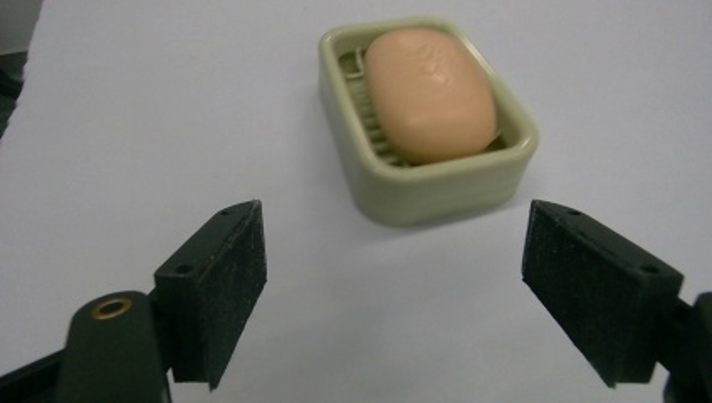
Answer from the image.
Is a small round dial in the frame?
No.

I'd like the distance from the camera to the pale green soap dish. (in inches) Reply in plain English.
Looks like 6.3in.

